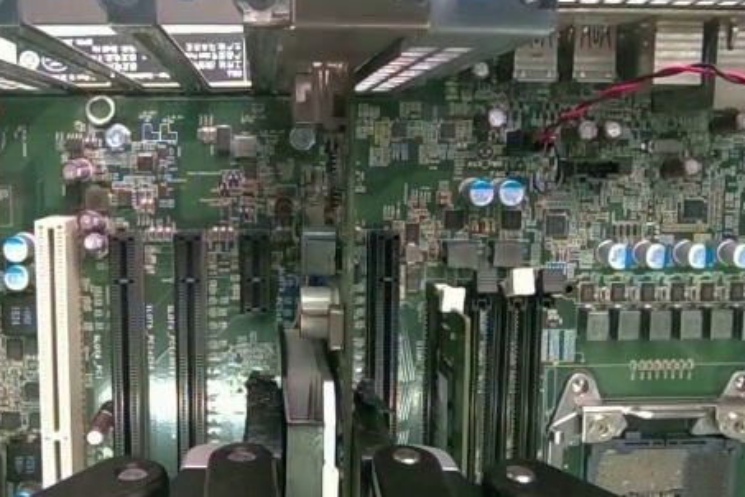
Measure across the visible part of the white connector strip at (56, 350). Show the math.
Physical size ~ 1.2 cm
Edge pixels: (39, 351), (80, 350)
Apparent size = sqrt((80 - 39)**2 + (351 - 350)**2) = 41 px
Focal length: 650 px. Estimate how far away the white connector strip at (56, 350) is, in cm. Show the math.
Depth = focal length * physical size / apparent size = 650 * 1.2 / 41 = 19.0 cm
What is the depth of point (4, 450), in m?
0.21
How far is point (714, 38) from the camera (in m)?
0.18
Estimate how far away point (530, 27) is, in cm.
9.8
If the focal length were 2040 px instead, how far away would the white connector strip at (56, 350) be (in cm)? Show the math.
Depth = focal length * physical size / apparent size = 2040 * 1.2 / 41 = 59.7 cm
